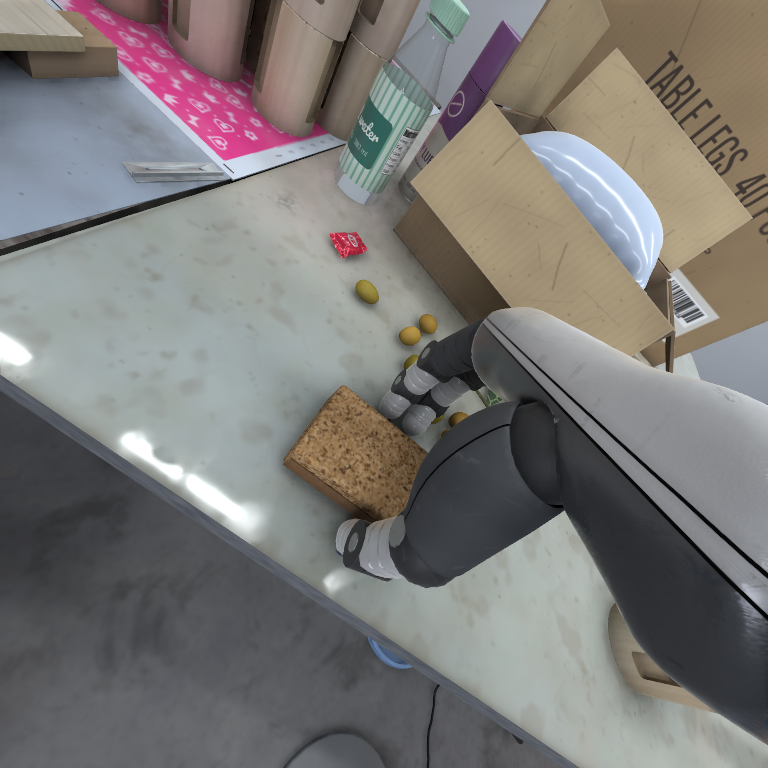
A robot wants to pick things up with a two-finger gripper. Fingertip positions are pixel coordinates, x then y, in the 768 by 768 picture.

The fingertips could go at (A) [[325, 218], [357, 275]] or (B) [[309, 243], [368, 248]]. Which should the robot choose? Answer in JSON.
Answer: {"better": "A", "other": "slips"}

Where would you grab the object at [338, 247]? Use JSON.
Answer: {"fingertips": [[333, 224], [360, 270]]}

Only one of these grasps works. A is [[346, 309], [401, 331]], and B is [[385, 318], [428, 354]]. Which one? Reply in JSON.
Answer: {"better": "B", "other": "finger_hits_object"}

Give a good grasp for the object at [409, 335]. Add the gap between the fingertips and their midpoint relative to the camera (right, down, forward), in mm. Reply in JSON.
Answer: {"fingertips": [[379, 319], [430, 358]], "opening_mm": 65, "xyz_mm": [21, -44, 323]}

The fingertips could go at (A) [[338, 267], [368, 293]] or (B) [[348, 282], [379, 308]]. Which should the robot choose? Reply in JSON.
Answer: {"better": "B", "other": "finger_hits_object"}

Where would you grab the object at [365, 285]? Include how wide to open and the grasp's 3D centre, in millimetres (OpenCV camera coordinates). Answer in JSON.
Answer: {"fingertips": [[350, 280], [376, 311]], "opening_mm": 39, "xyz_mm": [-20, -85, 317]}

